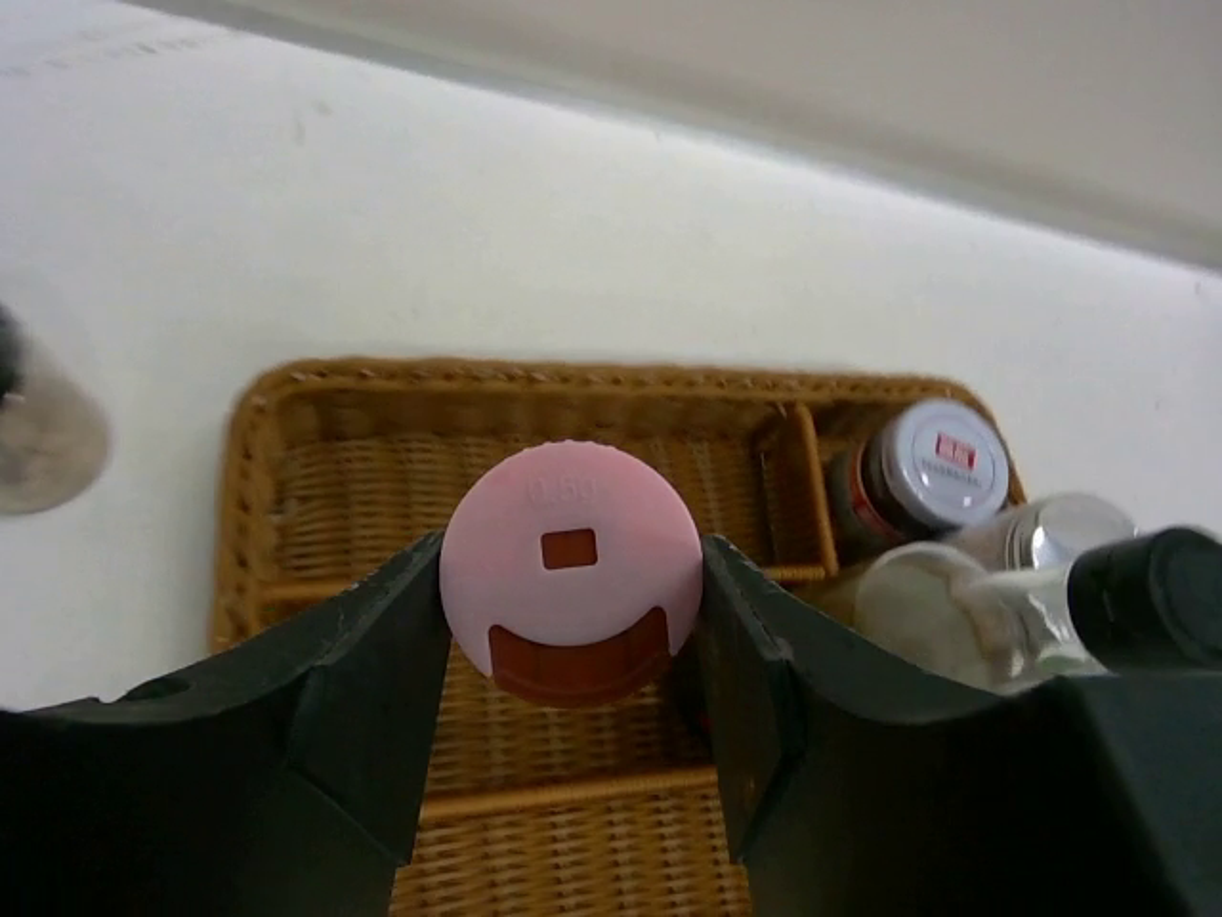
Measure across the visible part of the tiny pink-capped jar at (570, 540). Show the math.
True span ≈ 4.6 cm
Edges: (570, 442), (570, 705)
Span in the image = 705 − 442 = 263 px
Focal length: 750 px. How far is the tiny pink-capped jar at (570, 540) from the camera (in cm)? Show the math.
Distance from the camera = focal length × true span ÷ span in the image = 750 × 4.6 ÷ 263 = 13.1 cm
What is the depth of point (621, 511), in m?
0.13
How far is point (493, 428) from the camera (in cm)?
38.3
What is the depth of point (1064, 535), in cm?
27.7
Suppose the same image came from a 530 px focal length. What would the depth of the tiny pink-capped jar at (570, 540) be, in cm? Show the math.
Distance from the camera = focal length × true span ÷ span in the image = 530 × 4.6 ÷ 263 = 9.3 cm
